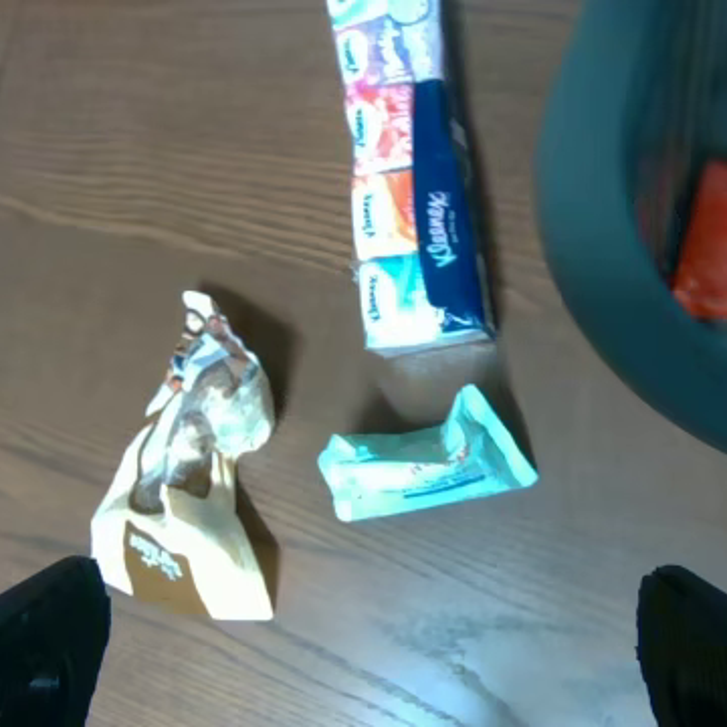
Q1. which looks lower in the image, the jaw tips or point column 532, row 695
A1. Point column 532, row 695 is lower in the image.

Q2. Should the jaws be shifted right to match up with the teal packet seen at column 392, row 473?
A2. yes

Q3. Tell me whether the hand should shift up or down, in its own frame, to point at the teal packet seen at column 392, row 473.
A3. Go down.

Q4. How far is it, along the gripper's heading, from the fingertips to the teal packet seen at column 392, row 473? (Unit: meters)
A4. That'd be 0.242 m.

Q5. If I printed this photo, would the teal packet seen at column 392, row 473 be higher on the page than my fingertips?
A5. Yes.

